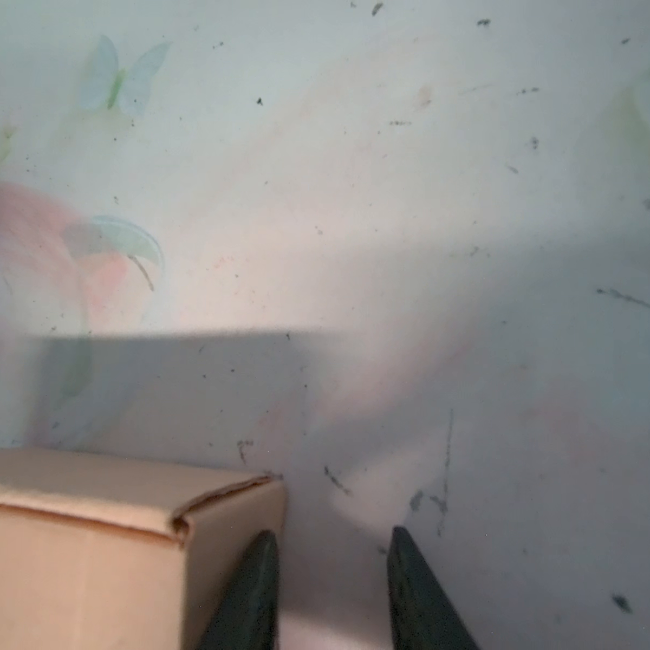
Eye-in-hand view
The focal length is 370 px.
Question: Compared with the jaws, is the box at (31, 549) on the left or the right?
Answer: left

